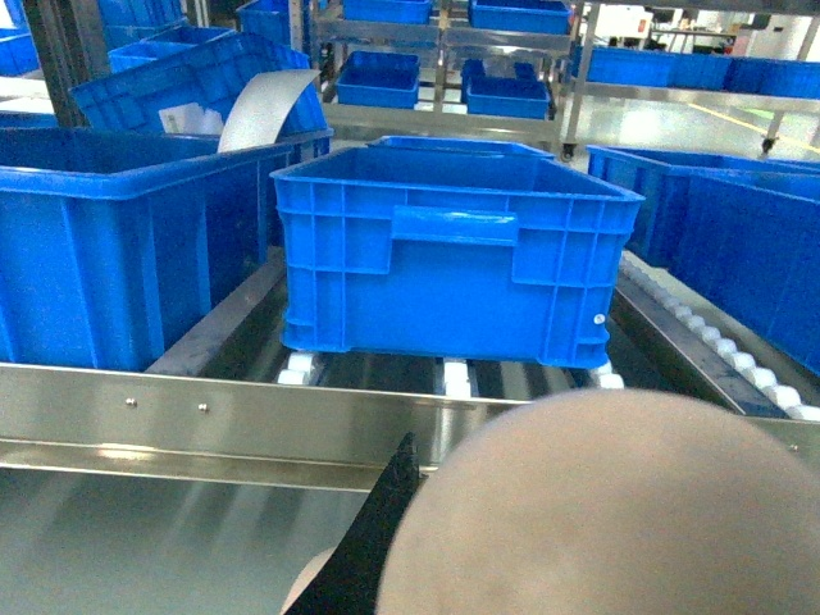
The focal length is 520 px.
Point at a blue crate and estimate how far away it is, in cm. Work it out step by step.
Position in the image: (431, 253)
Endpoints: (284, 244), (618, 265)
Size in pixels = √((618 − 284)² + (265 − 244)²) = 335 px
Actual size ≈ 29.2 cm
Depth = focal length × actual size ÷ size in pixels = 520 × 29.2 ÷ 335 = 45.3 cm
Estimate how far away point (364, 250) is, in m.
0.452
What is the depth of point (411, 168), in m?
0.837
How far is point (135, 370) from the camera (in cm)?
42.9
